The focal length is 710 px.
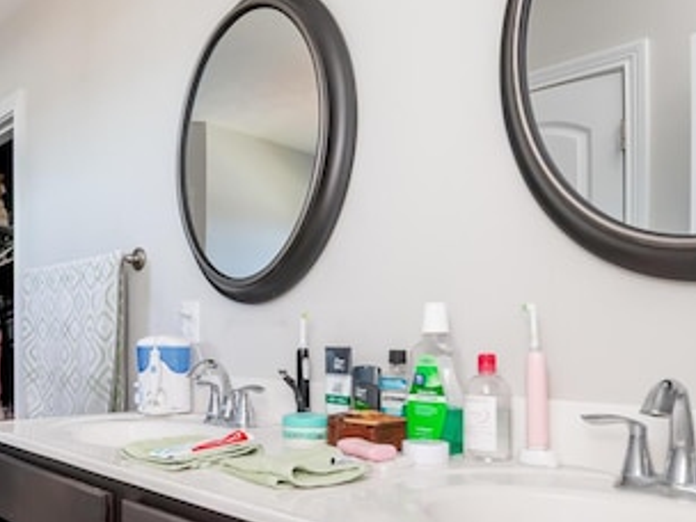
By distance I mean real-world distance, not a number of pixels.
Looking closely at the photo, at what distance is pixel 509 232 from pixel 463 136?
7.7 inches

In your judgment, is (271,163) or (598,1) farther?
(271,163)

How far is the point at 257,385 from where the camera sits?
159 cm

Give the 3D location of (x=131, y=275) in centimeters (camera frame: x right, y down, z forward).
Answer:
(-64, 4, 204)

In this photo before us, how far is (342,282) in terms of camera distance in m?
1.45

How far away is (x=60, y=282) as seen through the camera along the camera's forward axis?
2.19 m

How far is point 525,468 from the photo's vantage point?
3.51 ft

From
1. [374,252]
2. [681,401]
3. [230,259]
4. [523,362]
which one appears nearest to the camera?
[681,401]

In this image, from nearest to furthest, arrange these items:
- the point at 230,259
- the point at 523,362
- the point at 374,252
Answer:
the point at 523,362 → the point at 374,252 → the point at 230,259

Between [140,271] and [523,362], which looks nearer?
[523,362]

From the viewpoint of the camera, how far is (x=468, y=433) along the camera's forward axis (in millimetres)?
1132

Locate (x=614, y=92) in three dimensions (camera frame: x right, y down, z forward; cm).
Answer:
(37, -23, 114)

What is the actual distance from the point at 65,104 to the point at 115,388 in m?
1.09

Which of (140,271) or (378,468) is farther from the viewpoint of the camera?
(140,271)

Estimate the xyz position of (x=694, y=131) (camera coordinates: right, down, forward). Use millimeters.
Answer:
(445, -163, 1066)

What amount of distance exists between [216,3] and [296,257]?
0.76 metres

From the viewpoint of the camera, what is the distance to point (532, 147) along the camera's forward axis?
1186mm

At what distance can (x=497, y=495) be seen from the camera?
3.12 feet

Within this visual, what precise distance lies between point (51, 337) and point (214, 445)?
1.34 m

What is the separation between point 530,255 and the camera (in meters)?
1.19

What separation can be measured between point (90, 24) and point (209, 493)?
1950mm

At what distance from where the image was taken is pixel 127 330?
202cm

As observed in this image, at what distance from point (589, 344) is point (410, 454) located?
31cm
